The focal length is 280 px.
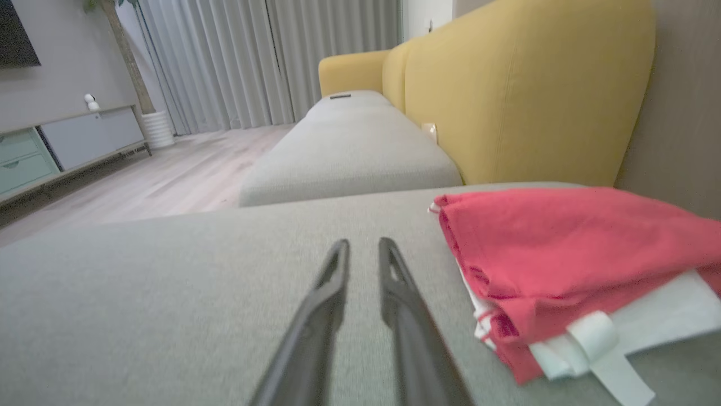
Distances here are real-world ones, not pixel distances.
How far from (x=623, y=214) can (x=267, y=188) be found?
623 mm

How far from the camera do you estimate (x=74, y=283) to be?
0.976 ft

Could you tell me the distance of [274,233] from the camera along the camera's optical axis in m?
0.344

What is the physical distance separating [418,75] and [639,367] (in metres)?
1.211

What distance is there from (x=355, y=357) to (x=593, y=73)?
629mm

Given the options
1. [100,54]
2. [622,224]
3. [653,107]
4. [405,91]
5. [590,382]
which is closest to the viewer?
[590,382]

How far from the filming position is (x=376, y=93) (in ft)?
7.286

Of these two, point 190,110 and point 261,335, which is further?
point 190,110

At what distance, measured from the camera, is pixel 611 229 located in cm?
19.4

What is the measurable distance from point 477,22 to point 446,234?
0.627m

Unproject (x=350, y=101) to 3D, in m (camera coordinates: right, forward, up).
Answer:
(-0.071, 1.794, 0.804)

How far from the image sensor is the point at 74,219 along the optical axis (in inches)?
58.26

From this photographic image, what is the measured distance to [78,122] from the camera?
77.61 inches

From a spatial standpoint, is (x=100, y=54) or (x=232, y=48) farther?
(x=232, y=48)

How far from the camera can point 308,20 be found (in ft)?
10.411

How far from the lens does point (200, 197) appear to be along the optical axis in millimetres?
1574

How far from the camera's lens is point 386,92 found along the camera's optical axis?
2.244 m

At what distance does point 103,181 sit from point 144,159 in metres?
0.588

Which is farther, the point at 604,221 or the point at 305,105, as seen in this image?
the point at 305,105

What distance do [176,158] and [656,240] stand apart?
3.103 m

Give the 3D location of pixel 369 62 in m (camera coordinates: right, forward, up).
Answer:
(0.077, 2.567, 1.511)

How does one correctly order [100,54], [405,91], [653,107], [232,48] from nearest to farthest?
[653,107] < [405,91] < [100,54] < [232,48]

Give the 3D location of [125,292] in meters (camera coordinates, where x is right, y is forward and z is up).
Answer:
(-0.236, 0.272, -0.067)
